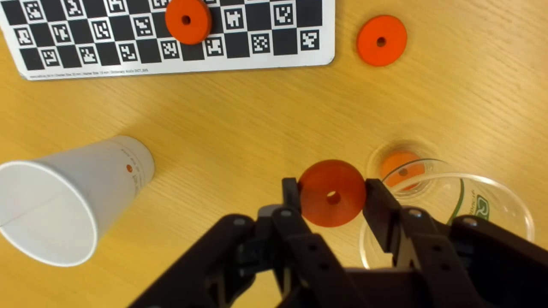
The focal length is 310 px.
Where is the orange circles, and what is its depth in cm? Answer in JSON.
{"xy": [391, 161], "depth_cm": 27.6}
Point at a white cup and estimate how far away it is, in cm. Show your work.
Position in the image: (111, 171)
Endpoints: (66, 151), (91, 257)
Apparent size = √((91 − 66)² + (257 − 151)²) = 109 px
Real size ≈ 8.6 cm
Depth = focal length × real size ÷ apparent size = 310 × 8.6 ÷ 109 = 24.5 cm
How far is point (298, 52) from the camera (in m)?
0.257
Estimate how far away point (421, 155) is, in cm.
27.8
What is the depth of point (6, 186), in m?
0.236
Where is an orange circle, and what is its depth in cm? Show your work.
Position in the image: (332, 214)
Endpoints: (329, 159), (336, 227)
Apparent size = √((336 − 329)² + (227 − 159)²) = 68 px
Real size ≈ 3.5 cm
Depth = focal length × real size ÷ apparent size = 310 × 3.5 ÷ 68 = 16.0 cm
